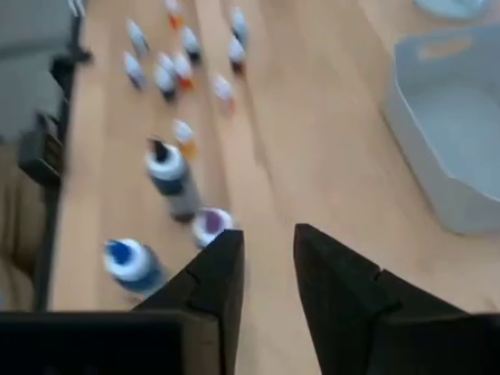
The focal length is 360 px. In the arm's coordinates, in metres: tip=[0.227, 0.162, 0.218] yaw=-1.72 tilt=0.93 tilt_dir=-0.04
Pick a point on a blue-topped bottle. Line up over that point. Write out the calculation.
Blue-topped bottle: pixel (132, 263)
Spot straight below the gripper: (286, 344)
Offset right in the picture ≈ -0.102 m
Offset up in the picture ≈ 0.041 m
Picture right, in the arm's axes = (cos(yaw), sin(yaw)) = (cos(-1.72), sin(-1.72)) = (-0.149, -0.989)
Picture up, in the arm's axes = (-sin(yaw), cos(yaw)) = (0.989, -0.149)
Move = offset right × picture right + offset up × picture up = -0.102 × (-0.149, -0.989) + 0.041 × (0.989, -0.149) = (0.056, 0.095) m
Target = tip + move = (0.227, 0.162) + (0.056, 0.095) = (0.283, 0.257) m
Distance to move = √(0.056² + 0.095²) = 0.110 m
Already lined up (within 0.02 m)? 0.110 ≥ 0.02, so no
